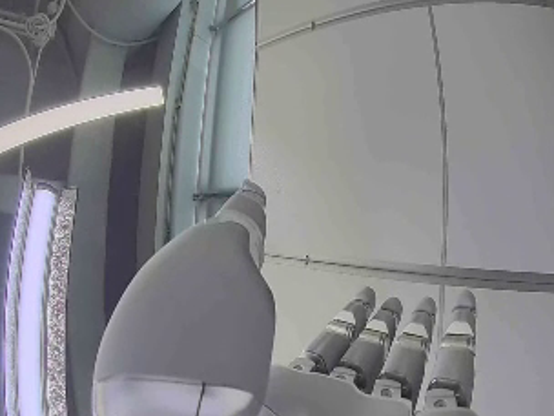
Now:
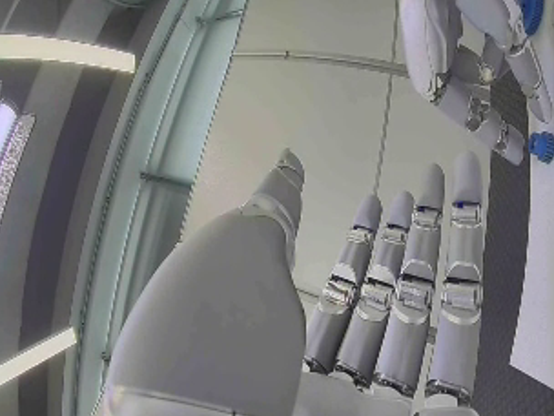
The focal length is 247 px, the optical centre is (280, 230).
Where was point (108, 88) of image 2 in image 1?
[143, 127]
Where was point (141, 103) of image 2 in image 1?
[178, 129]
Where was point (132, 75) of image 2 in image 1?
[163, 107]
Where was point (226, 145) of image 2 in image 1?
[274, 139]
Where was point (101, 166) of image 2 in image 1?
[154, 203]
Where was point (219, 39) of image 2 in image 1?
[238, 37]
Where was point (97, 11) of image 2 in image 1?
[113, 60]
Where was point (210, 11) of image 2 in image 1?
[220, 15]
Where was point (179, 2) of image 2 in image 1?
[188, 19]
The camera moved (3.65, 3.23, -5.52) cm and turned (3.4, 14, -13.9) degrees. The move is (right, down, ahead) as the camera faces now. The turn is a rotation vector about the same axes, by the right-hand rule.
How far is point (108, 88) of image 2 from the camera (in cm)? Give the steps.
Match in image 1: (143, 127)
Lens distortion: too large to triangulate
Estimated depth ≈ 140.3 cm
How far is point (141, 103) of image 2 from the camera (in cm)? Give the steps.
Match in image 1: (178, 129)
Lens distortion: too large to triangulate
Estimated depth ≈ 148.3 cm
